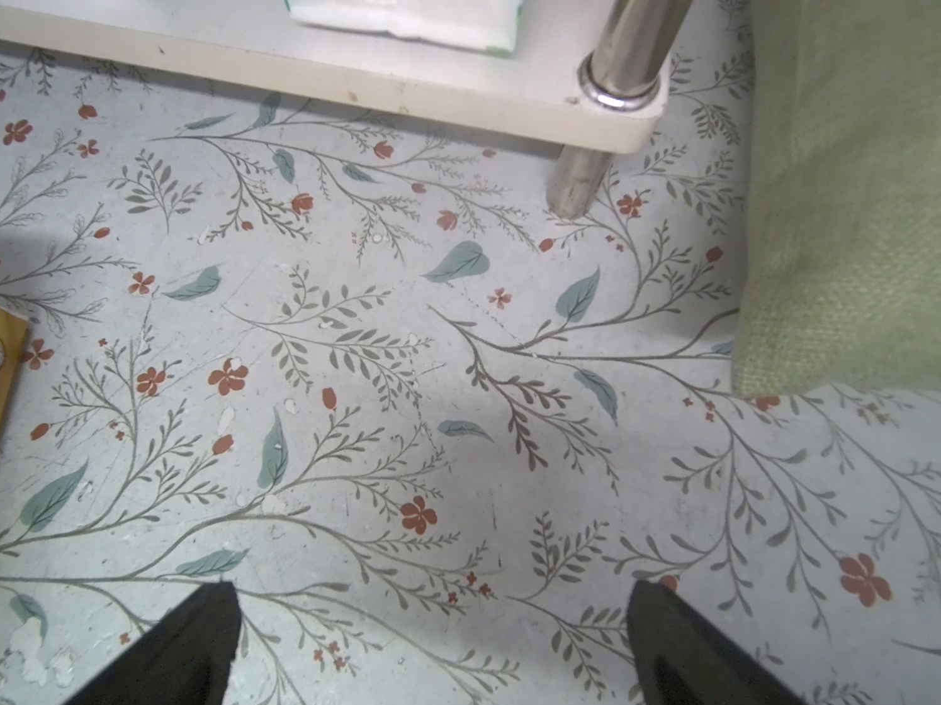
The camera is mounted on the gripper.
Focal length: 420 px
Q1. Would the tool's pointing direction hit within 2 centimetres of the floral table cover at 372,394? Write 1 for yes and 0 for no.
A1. 0

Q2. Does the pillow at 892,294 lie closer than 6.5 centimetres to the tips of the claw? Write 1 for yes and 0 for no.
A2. 0

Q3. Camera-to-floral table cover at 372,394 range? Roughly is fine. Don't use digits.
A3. Twenty centimetres.

